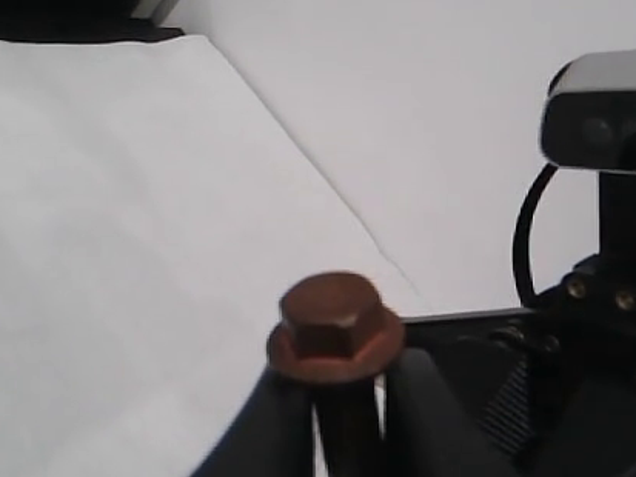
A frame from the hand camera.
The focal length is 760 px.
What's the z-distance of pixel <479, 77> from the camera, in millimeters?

666 mm

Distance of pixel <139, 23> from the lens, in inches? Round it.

30 in

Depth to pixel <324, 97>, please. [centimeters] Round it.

74 cm

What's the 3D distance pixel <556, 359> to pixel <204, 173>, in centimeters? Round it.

49 cm

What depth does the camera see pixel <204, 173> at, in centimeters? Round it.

65 cm

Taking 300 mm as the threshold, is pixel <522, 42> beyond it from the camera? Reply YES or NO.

YES

